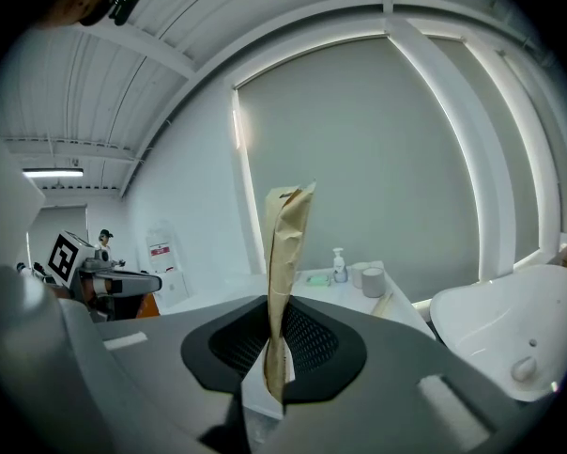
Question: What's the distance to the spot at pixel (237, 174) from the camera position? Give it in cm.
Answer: ~95.9 centimetres

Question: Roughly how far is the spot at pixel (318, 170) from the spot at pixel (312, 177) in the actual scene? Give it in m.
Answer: ~0.058 metres

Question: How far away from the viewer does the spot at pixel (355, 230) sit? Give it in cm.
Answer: ~77.8 centimetres

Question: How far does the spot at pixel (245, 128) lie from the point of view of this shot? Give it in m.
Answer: ~1.037 metres

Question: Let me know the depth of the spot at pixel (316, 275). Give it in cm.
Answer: ~69.9 centimetres

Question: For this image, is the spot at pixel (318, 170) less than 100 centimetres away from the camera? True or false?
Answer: true

